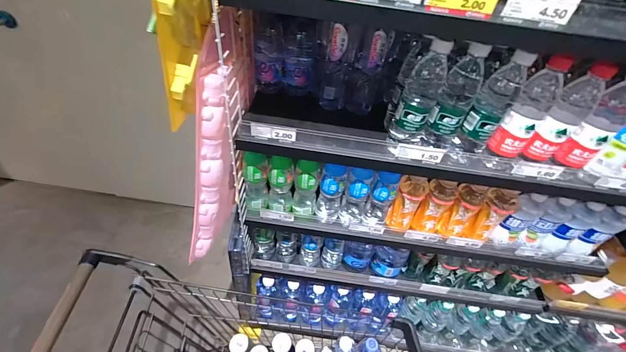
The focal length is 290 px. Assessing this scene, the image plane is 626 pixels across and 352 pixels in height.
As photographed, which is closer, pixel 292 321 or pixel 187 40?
pixel 187 40

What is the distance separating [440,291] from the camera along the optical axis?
37.62 inches

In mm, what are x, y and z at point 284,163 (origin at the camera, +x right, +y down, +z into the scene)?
(-66, -29, 668)

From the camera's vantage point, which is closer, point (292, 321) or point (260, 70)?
point (260, 70)

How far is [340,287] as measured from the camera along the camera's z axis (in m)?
1.03

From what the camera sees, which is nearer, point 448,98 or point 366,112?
point 448,98

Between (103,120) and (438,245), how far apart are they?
1730mm

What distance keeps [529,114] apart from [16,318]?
1.91 meters

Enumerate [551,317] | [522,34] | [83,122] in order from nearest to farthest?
[522,34], [551,317], [83,122]

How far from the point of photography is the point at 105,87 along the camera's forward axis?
1.47 metres

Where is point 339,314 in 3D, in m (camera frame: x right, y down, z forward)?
(0.098, 0.513, 1.078)

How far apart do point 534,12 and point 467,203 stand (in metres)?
0.41

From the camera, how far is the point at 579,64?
0.52m

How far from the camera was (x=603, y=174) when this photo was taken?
56.7 centimetres

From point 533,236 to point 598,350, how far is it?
0.82m

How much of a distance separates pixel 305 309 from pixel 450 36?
97.8cm

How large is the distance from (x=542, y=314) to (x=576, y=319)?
0.421 ft

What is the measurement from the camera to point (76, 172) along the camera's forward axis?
5.373 ft

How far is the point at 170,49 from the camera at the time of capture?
0.41 meters

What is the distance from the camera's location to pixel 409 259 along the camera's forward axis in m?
0.92

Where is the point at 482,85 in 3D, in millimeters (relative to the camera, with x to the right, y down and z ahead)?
(299, -159, 514)

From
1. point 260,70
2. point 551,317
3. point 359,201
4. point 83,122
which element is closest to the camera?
point 260,70

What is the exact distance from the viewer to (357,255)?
933 millimetres
